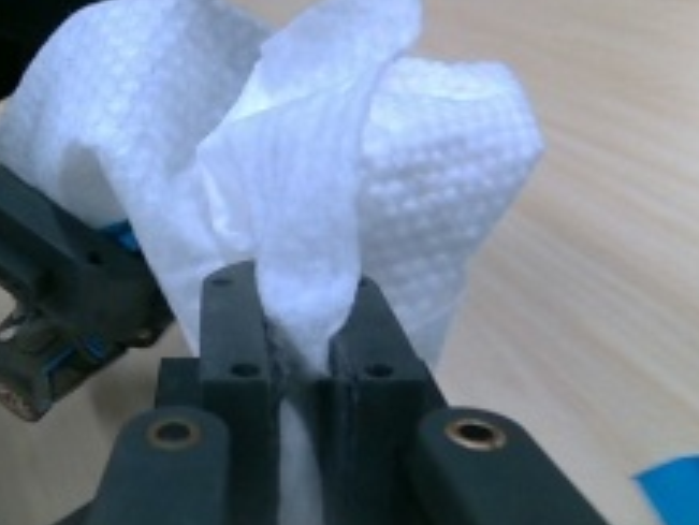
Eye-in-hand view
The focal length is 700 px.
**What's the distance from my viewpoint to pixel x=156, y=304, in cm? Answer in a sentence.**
I'd say 13.3 centimeters.

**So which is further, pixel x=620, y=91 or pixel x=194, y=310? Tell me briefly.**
Pixel x=620, y=91.

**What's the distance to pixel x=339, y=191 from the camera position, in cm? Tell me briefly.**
Maybe 9.3 centimeters.

